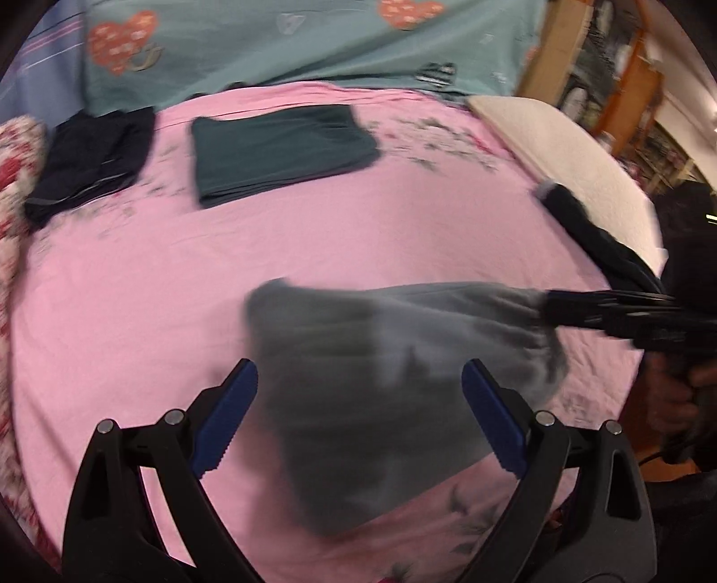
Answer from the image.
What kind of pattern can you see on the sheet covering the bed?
It has a printed pattern of flowers and leaves.

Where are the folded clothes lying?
On a bed

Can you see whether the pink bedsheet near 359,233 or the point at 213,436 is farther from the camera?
pink bedsheet near 359,233

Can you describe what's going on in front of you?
I'm looking down at a bed with a pink sheet, where a grey piece of fabric lies between my gripper's fingers. Another black gripper, with a hand near it, is holding the fabric's right side. Dark folded cloths lie further back, near a teal fabric with hearts on it.

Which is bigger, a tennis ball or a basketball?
A basketball

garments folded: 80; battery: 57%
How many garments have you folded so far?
I've folded 80 garments so far.

